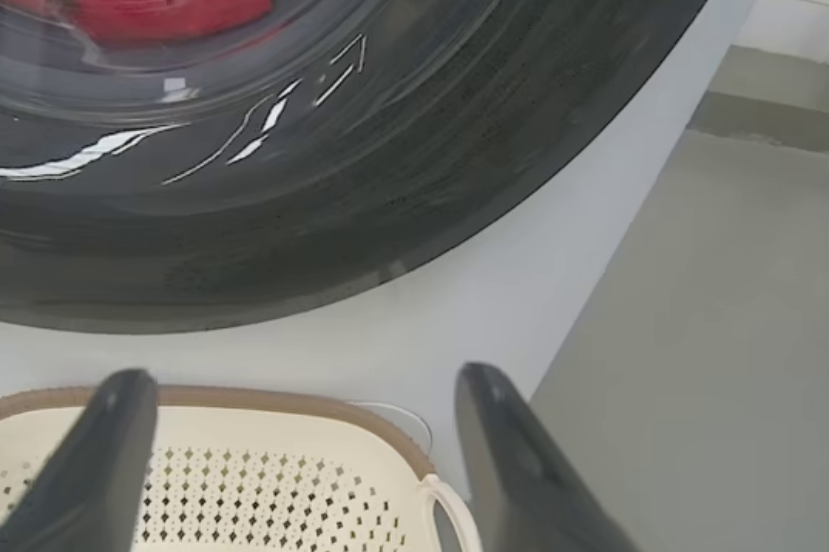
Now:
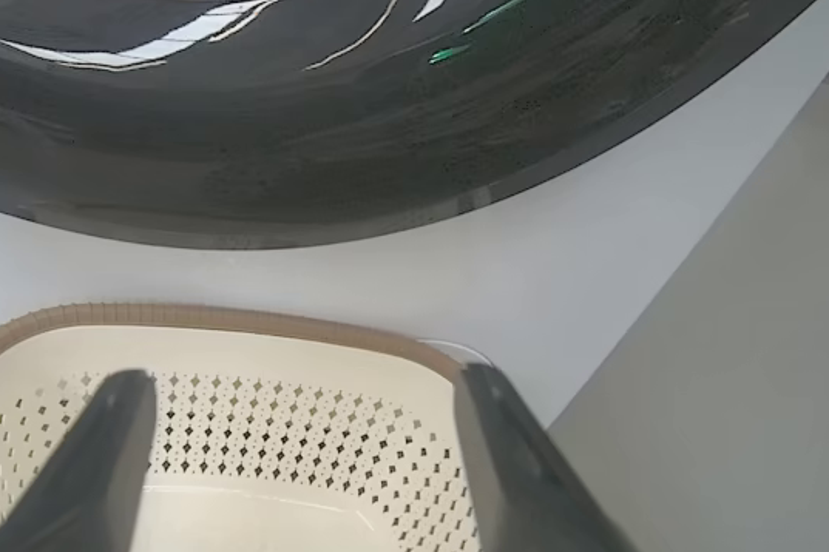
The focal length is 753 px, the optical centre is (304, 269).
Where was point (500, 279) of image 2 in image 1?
[420, 344]
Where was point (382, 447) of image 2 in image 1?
[328, 505]
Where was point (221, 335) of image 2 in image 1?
[172, 410]
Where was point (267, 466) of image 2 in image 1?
[223, 530]
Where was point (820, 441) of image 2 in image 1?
[744, 474]
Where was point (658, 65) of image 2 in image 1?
[511, 163]
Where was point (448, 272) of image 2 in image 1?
[372, 340]
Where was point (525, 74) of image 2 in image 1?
[404, 176]
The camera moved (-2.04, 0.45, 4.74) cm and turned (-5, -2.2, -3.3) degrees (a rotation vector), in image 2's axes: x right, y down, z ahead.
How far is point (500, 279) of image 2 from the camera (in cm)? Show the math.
Match in image 1: (420, 344)
Lens distortion: small
With the camera's turn undone = (420, 344) rotated by (5, 2.2, 3.3) degrees = (446, 286)
Disparity in x = 446 − 500 = -54 px
Pixels from centre = 446 − 304 = 142 px
Depth = (focal length × move right − pixels from centre × move ahead) / disparity = (753 × (-2.04) − 142 × 4.74) / (-54) = (-1536.12 − 673.08) / (-54) = -2209.2 / (-54) = 40.9 cm
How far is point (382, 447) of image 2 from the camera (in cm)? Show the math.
Match in image 1: (328, 505)
Lens distortion: small
With the camera's turn undone = (328, 505) rotated by (5, 2.2, 3.3) degrees = (345, 437)
Disparity in x = 345 − 382 = -37 px
Pixels from centre = 345 − 304 = 41 px
Depth = (focal length × move right − pixels from centre × move ahead) / disparity = (753 × (-2.04) − 41 × 4.74) / (-37) = (-1536.12 − 194.34) / (-37) = -1730.46 / (-37) = 46.8 cm
